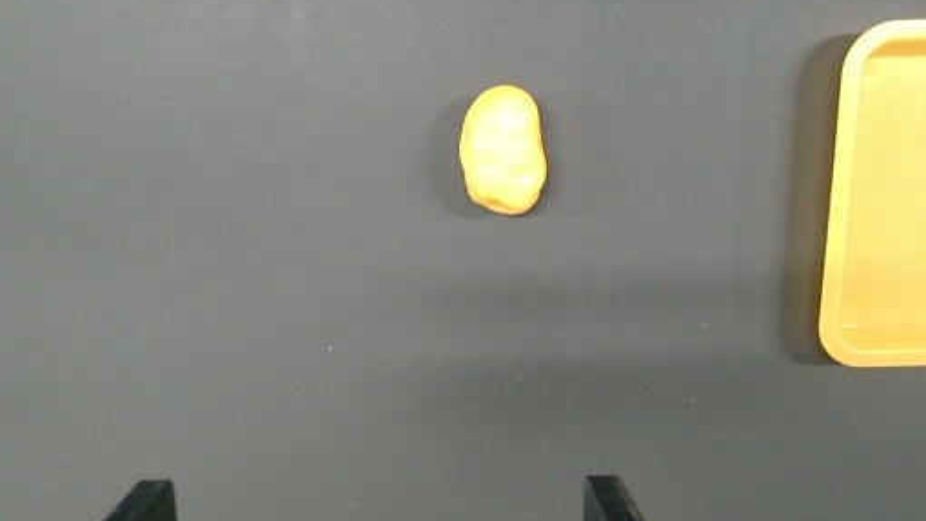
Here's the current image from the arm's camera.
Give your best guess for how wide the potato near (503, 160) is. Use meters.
Roughly 0.058 m.
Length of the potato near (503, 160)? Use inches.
Roughly 3.6 in.
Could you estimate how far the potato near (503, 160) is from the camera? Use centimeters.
Roughly 49.8 cm.
